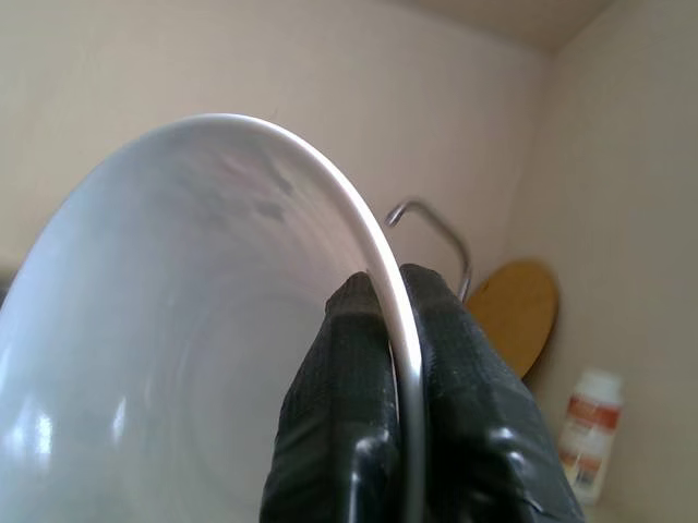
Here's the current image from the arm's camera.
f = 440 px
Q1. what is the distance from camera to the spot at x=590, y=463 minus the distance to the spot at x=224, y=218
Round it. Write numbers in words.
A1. Thirty-three centimetres

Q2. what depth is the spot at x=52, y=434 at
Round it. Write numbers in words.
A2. Fourteen centimetres

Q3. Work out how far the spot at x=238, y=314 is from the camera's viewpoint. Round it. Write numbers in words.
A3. Fourteen centimetres

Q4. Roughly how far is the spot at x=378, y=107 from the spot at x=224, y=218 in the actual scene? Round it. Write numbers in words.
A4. Eighty-six centimetres

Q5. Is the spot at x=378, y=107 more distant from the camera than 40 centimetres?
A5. Yes

